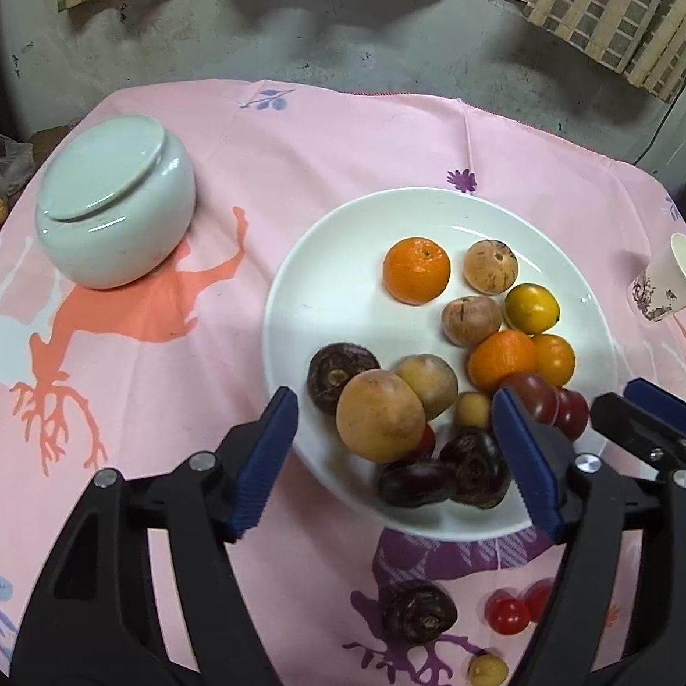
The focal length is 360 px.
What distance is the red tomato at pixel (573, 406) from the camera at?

Close to 203 millimetres.

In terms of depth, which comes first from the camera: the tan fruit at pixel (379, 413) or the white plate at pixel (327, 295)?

It looks like the tan fruit is nearer.

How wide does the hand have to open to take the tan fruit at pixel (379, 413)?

44 millimetres wide.

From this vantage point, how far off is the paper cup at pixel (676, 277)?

It's roughly 252 millimetres from the lens.

